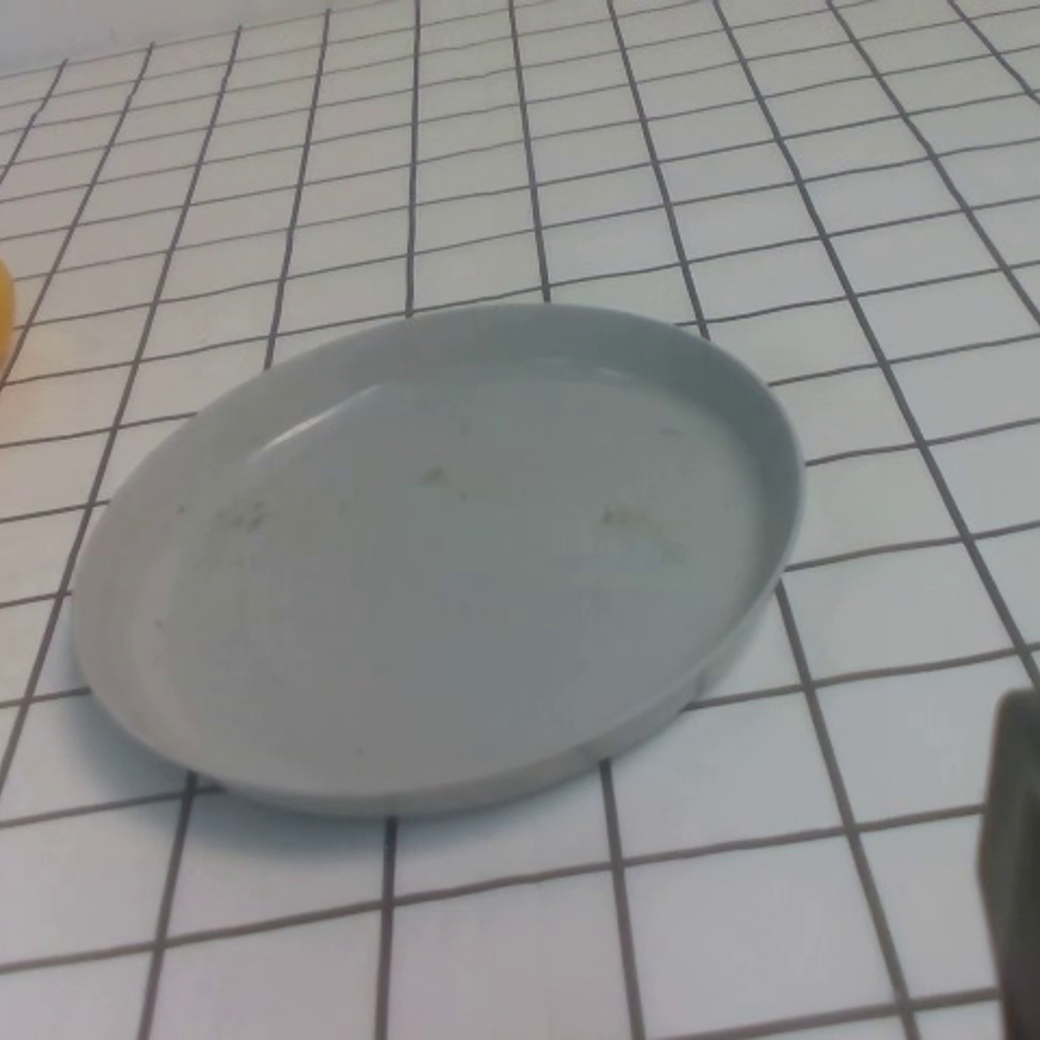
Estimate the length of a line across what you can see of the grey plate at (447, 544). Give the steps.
True size ≈ 19.4 cm
Edges: (85, 683), (796, 446)
Size in the image = √((796 - 85)² + (683 - 446)²) = 749 px
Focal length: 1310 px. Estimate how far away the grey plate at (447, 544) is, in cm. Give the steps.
Depth = focal length × true size / size in the image = 1310 × 19.4 / 749 = 33.9 cm
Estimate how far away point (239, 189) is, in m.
0.61
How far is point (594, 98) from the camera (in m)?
0.61
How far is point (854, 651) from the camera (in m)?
0.32
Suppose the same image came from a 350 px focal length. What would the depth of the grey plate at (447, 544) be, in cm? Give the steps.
Depth = focal length × true size / size in the image = 350 × 19.4 / 749 = 9.1 cm
